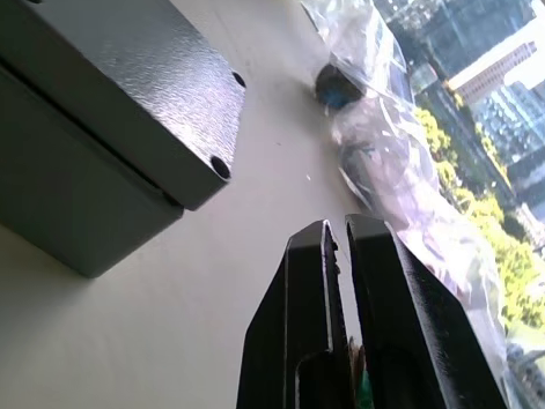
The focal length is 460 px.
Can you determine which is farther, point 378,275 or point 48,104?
point 48,104

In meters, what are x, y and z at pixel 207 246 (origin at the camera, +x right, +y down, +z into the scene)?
(-0.026, 0.017, 0.184)

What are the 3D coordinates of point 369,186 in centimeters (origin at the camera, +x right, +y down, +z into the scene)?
(8.4, -1.5, 38.8)

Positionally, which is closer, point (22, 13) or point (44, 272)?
point (22, 13)

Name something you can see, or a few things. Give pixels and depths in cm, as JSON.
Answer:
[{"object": "lid", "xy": [116, 87], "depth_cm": 10.2}]

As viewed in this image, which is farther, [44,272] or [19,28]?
[44,272]

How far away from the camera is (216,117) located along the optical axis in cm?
13.3

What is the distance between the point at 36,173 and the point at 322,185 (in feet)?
0.77

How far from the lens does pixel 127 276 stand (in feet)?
0.48

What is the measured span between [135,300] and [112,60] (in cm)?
7.5

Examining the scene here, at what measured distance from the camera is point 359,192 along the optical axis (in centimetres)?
37.4

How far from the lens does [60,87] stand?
0.335 feet

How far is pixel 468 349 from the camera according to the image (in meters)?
0.06

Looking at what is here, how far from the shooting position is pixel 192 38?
0.15 m

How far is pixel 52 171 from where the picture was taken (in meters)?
0.12

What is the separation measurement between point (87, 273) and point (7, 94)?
0.186 feet

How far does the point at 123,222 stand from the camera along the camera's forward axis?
12.4cm
